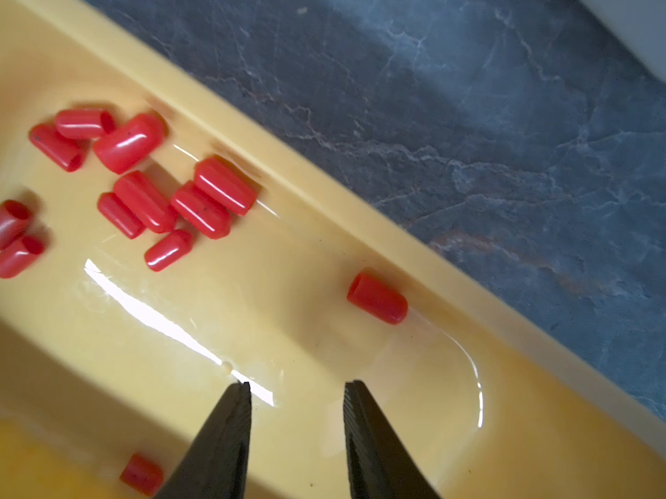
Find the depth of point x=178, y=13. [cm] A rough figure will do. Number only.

10

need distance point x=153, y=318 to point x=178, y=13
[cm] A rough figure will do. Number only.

11

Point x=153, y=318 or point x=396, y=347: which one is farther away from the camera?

point x=396, y=347

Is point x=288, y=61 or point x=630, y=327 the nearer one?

point x=288, y=61

